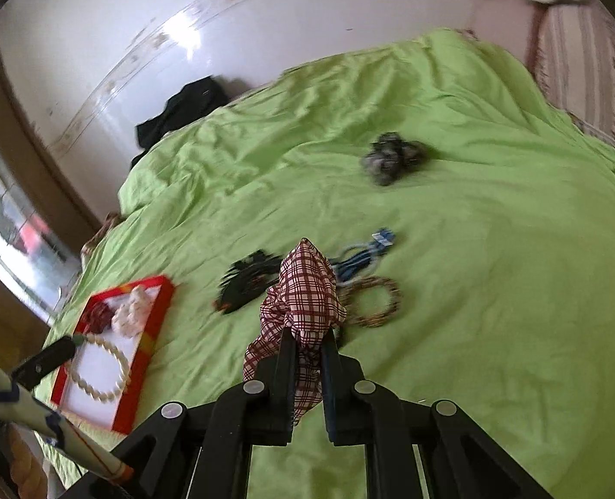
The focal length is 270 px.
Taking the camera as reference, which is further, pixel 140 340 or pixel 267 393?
pixel 140 340

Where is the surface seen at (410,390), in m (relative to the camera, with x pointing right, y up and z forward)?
(0.082, -0.110, 0.177)

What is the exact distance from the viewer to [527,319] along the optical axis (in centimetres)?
16.7

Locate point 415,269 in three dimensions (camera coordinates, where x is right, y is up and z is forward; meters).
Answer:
(0.113, -0.020, 0.261)

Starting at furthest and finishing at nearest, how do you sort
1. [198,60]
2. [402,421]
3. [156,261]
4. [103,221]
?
[103,221] → [198,60] → [156,261] → [402,421]

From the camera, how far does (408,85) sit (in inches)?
16.46

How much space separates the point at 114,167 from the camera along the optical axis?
37.28 inches

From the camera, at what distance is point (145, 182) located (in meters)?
0.643

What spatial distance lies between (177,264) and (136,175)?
404 mm

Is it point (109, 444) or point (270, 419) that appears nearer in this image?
point (270, 419)

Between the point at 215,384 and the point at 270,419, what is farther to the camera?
the point at 215,384

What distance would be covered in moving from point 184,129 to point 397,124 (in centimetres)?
53.9

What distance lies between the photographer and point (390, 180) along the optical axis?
1.254 feet

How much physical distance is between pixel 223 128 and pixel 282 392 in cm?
60.0

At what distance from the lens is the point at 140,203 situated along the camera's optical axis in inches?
26.83

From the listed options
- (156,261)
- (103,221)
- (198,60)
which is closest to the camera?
(156,261)

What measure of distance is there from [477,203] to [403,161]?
0.433 ft

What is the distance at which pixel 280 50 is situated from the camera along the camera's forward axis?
2.089 ft

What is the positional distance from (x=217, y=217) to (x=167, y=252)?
0.134 m

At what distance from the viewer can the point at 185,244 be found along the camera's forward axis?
494 millimetres

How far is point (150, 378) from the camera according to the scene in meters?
0.278

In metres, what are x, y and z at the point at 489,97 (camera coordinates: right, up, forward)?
(0.314, 0.271, 0.322)

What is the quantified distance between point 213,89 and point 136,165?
1.039 feet
